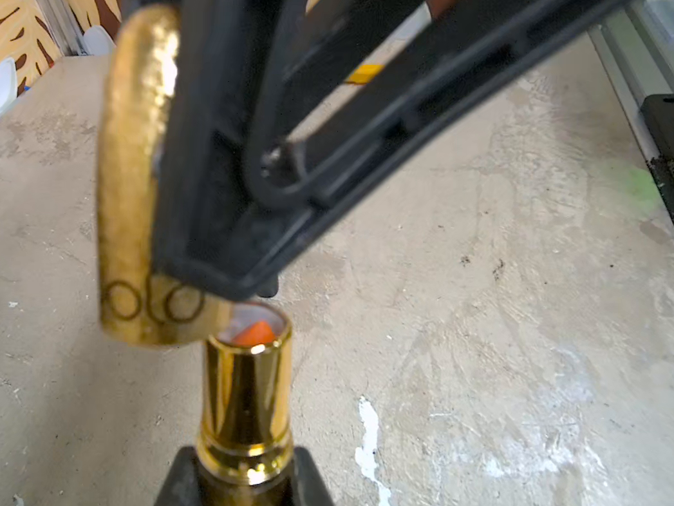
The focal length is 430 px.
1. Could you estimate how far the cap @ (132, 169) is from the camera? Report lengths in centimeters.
4.7 centimeters.
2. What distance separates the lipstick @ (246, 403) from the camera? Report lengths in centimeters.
7.5 centimeters.
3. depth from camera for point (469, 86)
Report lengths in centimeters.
5.7 centimeters.
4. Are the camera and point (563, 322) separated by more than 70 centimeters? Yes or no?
No.
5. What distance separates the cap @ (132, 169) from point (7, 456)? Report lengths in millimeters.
301 millimeters.
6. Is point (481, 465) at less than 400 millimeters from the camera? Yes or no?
Yes.
